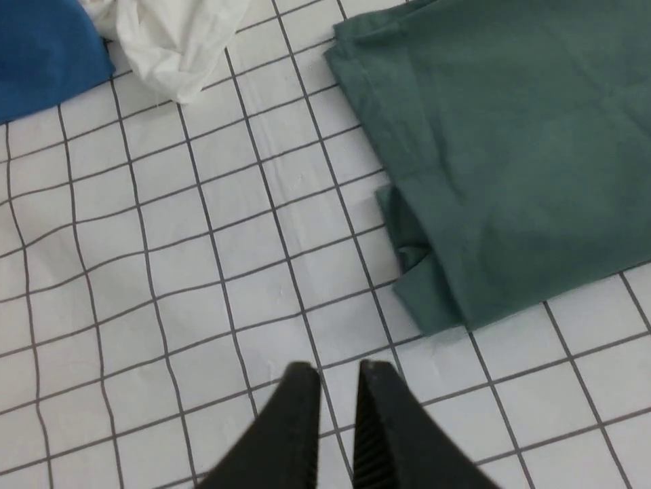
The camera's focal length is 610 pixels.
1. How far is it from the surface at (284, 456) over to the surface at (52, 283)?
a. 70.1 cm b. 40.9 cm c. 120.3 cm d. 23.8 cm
b
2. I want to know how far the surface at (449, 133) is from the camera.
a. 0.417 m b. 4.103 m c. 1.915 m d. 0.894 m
a
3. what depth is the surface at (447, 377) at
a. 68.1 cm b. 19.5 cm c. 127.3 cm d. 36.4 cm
d
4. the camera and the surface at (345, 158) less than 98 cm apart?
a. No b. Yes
b
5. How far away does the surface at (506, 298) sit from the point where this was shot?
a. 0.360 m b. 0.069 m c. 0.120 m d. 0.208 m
a
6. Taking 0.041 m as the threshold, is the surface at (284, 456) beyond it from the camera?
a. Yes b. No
a
